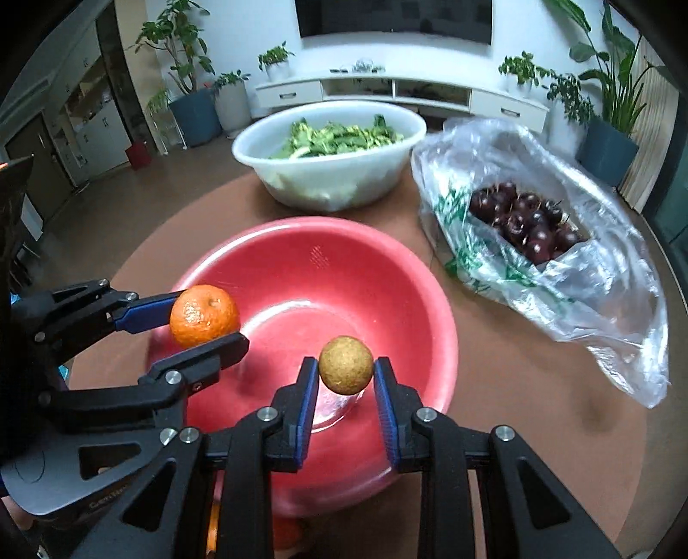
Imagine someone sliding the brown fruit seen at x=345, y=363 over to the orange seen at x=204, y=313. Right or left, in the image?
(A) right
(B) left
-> (B)
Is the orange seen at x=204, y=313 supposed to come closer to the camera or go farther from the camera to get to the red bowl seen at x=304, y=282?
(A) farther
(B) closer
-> (A)
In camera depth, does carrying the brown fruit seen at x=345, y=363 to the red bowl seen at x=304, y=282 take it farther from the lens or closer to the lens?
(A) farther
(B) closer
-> (A)
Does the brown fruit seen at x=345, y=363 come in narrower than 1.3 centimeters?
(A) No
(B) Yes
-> (A)
